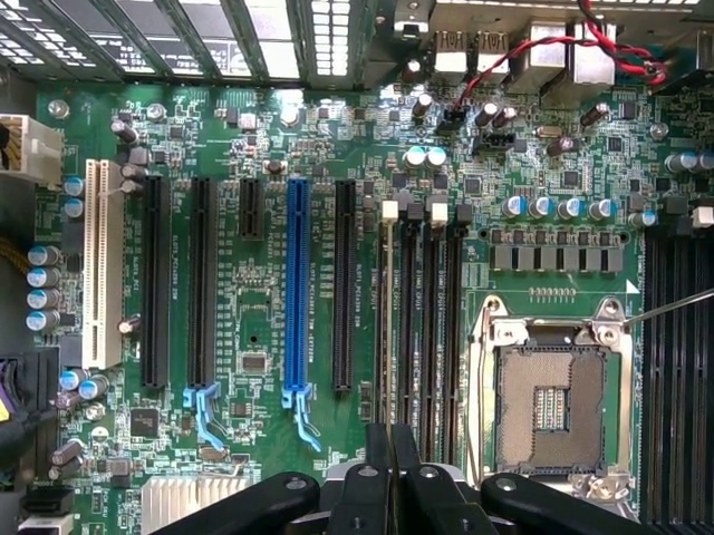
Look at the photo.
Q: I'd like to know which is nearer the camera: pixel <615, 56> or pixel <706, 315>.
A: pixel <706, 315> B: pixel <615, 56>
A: B
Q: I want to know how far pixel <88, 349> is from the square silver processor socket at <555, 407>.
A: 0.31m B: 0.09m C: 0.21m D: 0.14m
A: C
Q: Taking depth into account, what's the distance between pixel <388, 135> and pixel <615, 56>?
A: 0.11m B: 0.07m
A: A
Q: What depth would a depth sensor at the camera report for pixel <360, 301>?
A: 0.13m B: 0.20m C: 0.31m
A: B
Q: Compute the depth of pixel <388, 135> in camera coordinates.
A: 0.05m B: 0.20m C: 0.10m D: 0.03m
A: B
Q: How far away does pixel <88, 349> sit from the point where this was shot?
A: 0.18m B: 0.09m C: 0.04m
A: A
